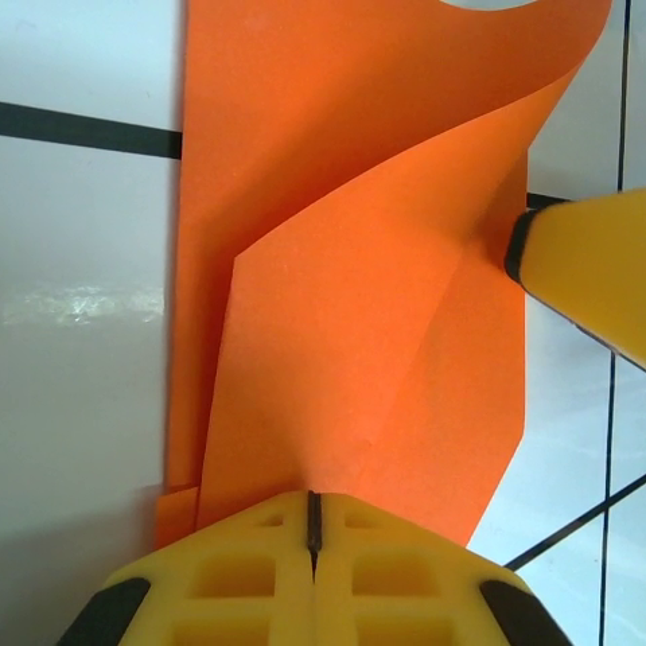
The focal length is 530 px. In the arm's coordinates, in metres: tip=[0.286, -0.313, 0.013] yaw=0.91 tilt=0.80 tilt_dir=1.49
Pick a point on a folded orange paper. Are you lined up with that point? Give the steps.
Folded orange paper: at (349, 337)
Going straight down, the gripper lands at: (299, 512)
Gap right in the image ≈ 0.008 m
Gap up in the image ≈ 0.033 m
Image right, in the arm's axes = (cos(yaw), sin(yaw)) = (cos(0.91), sin(0.91)) = (0.614, 0.790)
Image up, in the arm's axes = (-sin(yaw), cos(yaw)) = (-0.790, 0.614)
Move = gap right × image right + gap up × image up = 0.008 × (0.614, 0.790) + 0.033 × (-0.790, 0.614) = (-0.021, 0.027) m
Goal = tip + move = (0.286, -0.313) + (-0.021, 0.027) = (0.265, -0.286) m
Distance to move = √((-0.021)² + 0.027²) = 0.034 m
Lined up (within 0.02 m)? 0.034 ≥ 0.02, so no
